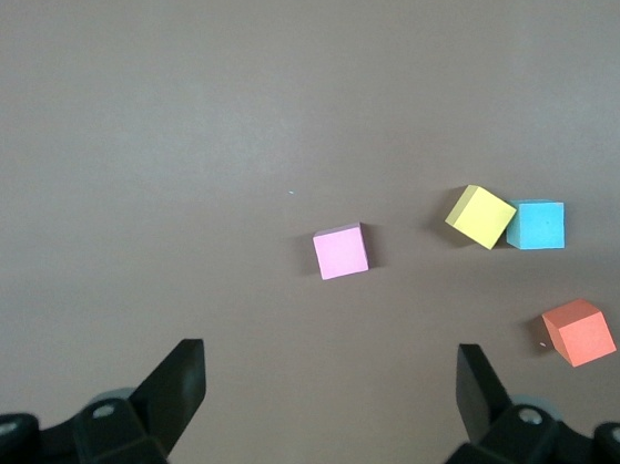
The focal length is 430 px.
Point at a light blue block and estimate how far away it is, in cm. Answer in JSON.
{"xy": [536, 228], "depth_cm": 56.7}
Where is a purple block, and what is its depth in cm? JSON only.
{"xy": [341, 253], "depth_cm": 57.5}
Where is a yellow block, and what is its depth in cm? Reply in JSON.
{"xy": [479, 215], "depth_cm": 56.6}
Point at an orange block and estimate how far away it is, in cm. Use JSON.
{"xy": [578, 328], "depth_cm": 57.7}
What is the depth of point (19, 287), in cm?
64.5
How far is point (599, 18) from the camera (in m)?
0.602
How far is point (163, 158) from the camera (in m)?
0.626
